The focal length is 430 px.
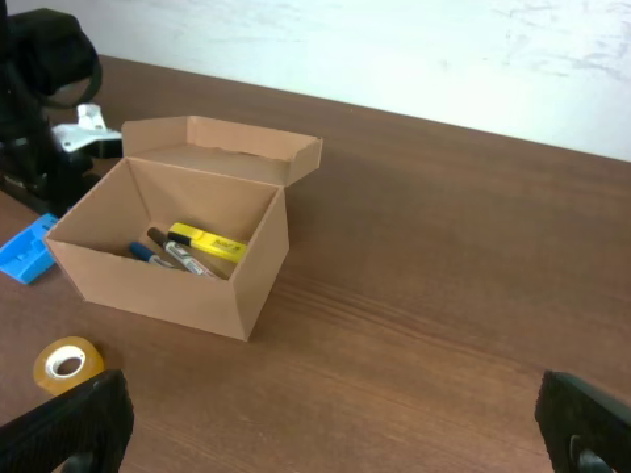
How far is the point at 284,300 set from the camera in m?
0.477

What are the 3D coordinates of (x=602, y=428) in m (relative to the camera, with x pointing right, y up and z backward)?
(0.050, -0.033, -0.070)

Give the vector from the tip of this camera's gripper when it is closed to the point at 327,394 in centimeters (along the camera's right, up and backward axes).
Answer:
(0.7, -11.5, -30.8)

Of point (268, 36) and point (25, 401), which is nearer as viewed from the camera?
point (25, 401)

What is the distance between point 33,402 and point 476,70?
27.16 inches

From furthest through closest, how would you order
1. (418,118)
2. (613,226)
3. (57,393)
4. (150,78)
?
1. (150,78)
2. (418,118)
3. (613,226)
4. (57,393)

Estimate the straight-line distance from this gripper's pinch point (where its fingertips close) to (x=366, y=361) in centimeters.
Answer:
34.5

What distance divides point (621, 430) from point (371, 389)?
358 mm

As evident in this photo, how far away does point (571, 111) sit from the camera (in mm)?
622

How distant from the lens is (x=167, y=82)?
0.818m

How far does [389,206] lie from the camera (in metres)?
0.576

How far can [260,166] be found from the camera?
52.7 cm

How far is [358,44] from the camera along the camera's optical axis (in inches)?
26.78

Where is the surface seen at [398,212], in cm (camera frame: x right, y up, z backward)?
(11.3, 3.3, -56.8)

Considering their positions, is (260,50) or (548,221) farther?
(260,50)

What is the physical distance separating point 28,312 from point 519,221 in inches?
23.44

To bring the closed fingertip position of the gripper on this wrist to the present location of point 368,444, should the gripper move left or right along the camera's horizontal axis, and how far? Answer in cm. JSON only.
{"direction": "right", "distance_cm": 4.2}

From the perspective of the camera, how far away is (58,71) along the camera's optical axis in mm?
430

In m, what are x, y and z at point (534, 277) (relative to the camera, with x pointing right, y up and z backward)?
(0.259, -0.049, -0.489)

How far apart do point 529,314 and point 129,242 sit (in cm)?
47.1

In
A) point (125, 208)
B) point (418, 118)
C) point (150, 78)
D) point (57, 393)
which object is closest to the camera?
point (57, 393)

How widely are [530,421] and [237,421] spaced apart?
268mm

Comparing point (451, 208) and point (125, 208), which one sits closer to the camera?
point (125, 208)

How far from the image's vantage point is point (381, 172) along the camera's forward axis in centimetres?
62.5

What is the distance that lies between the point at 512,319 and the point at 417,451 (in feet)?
0.590

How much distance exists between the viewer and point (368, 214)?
0.567 m

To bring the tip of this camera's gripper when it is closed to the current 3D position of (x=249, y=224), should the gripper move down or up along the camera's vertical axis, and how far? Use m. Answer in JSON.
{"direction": "up", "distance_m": 0.049}
